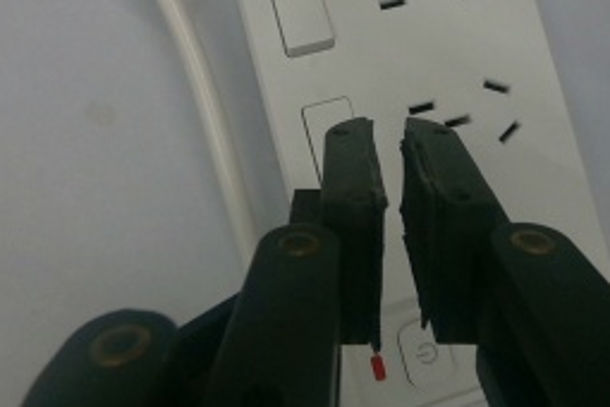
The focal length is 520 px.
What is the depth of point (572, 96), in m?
0.180
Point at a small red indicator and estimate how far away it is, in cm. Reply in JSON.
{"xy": [379, 374], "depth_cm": 13.9}
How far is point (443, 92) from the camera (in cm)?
15.0
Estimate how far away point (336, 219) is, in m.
0.075
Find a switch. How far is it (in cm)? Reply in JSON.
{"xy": [302, 13], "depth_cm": 14.5}
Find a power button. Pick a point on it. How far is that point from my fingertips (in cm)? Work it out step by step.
Where the fingertips would meet: at (382, 161), depth ≈ 11.2 cm
Power button: at (429, 360), depth ≈ 14.0 cm
Forward = object depth - fingertip depth = 14.0 - 11.2 = 2.8 cm
Right of the fingertips ≈ 1.5 cm
Down from the fingertips ≈ 5.5 cm
Distance = sqrt(forward^2 + right^2 + down^2) = sqrt(2.8^2 + 1.5^2 + 5.5^2) = 6.4 cm
